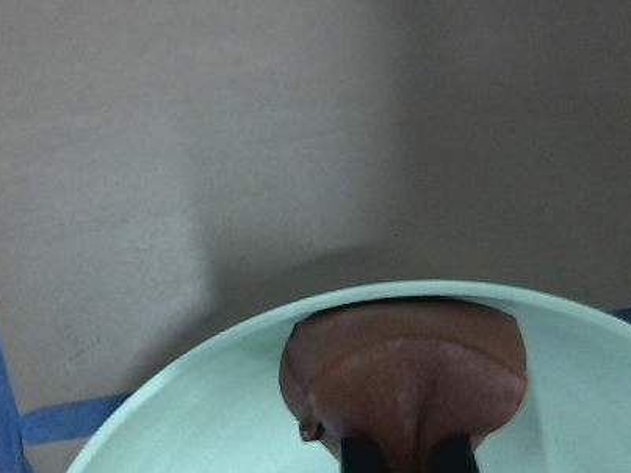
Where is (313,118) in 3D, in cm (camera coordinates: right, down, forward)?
(0.0, -3.0, 18.1)

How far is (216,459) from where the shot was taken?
19.2cm

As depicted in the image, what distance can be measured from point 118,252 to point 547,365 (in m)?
0.113

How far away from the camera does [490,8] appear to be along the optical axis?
0.574 feet

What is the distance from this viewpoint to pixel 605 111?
17.9 cm

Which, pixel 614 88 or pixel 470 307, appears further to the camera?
pixel 614 88

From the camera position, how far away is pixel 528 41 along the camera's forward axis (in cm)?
17.6

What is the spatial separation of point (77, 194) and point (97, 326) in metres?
0.035

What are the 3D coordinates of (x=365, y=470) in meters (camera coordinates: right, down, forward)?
(0.009, 0.043, 0.134)

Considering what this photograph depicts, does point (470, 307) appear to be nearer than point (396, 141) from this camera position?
Yes

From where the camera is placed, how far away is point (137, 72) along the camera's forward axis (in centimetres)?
18.0

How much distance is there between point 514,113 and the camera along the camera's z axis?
17.9 cm

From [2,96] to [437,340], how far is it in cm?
12.2

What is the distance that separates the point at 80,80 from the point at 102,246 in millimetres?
42

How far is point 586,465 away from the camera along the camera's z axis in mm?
191

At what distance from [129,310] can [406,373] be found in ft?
0.268

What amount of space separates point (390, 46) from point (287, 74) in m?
0.027

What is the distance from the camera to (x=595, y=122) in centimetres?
17.9

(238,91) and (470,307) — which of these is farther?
(238,91)

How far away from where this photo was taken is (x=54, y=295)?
191 millimetres

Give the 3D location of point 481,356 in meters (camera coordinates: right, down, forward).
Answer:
(0.033, 0.024, 0.146)
